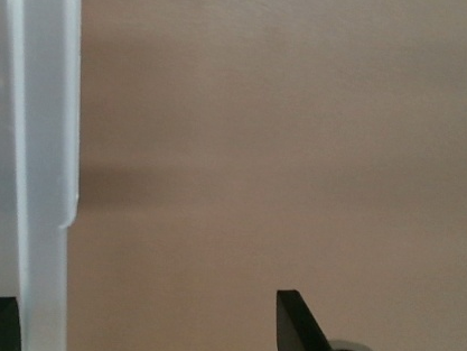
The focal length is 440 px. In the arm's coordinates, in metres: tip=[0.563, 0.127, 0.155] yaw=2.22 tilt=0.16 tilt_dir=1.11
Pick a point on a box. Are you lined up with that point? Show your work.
Box: at (47, 94)
Where the gripper would land: (144, 170)
Gap right in the image: about -0.036 m
Gap up in the image: about 0.075 m
Image right, in the arm's axes = (cos(yaw), sin(yaw)) = (cos(2.22), sin(2.22)) = (-0.605, 0.797)
Image up, in the arm's axes = (-sin(yaw), cos(yaw)) = (-0.797, -0.605)
Move = gap right * image right + gap up * image up = -0.036 * (-0.605, 0.797) + 0.075 * (-0.797, -0.605) = (-0.038, -0.074) m
New position = tip + move = (0.563, 0.127) + (-0.038, -0.074) = (0.525, 0.053) m
Length of the move = sqrt((-0.038)^2 + (-0.074)^2) = 0.083 m
Lined up (within 0.02 m)? 0.083 >= 0.02, so no
